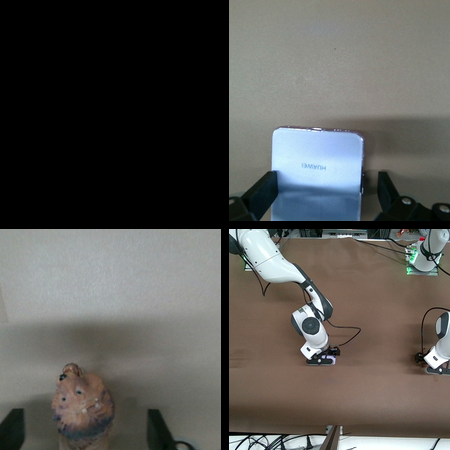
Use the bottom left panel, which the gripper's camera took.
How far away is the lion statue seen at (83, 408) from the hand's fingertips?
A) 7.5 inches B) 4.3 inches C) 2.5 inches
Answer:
C
